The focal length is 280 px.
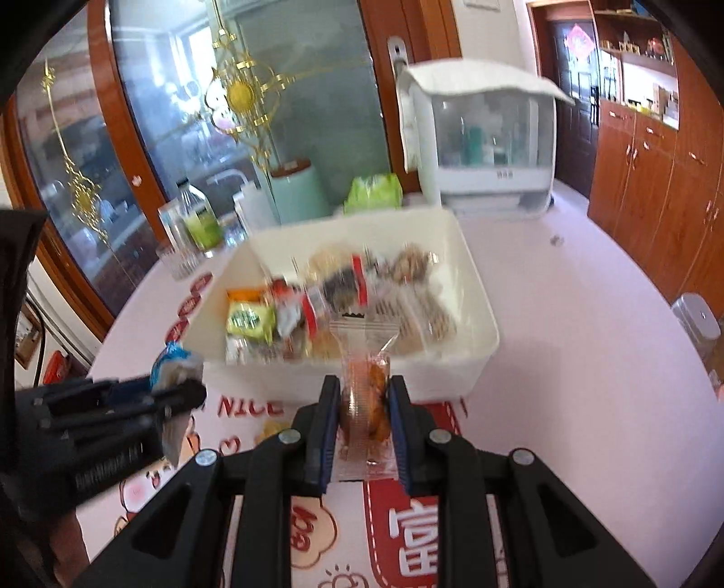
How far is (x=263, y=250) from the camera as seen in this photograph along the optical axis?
41.8 centimetres

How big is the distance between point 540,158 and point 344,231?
0.381 meters

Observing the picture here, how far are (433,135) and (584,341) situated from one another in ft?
1.190

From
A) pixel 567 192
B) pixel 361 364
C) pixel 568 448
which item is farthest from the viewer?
pixel 567 192

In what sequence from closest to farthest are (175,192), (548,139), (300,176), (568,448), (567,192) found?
(568,448) → (548,139) → (300,176) → (175,192) → (567,192)

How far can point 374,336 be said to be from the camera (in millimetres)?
129

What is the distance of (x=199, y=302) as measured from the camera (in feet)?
1.500

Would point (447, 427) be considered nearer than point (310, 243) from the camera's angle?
Yes

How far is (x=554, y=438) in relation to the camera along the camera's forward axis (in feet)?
0.653

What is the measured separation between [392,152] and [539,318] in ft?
1.537

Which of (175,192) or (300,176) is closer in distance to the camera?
(300,176)

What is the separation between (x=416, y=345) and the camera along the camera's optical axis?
26.3 cm

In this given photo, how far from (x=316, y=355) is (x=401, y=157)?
1.616 ft

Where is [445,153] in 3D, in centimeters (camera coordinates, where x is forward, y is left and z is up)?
(38.0, -13.2, 25.4)

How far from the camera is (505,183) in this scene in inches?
15.27

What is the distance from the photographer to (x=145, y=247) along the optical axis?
1305 mm

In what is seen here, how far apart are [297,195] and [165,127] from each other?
42.3cm

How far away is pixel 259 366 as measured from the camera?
0.219 metres

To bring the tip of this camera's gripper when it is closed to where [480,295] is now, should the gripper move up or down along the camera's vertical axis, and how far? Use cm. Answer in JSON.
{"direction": "up", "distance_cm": 5.1}

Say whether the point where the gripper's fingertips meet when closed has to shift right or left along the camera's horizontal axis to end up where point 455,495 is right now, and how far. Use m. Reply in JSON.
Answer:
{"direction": "right", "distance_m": 0.020}

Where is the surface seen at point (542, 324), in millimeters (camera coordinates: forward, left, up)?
(292, -224, -17)

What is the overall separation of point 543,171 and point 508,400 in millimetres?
403

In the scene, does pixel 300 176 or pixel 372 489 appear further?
pixel 300 176

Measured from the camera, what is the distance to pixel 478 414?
0.239 m

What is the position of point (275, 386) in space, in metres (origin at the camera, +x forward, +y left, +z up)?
(0.250, 0.084, -0.073)

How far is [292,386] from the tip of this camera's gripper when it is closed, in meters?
0.136

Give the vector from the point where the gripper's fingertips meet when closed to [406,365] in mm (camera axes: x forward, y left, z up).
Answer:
(71, -31, -4)
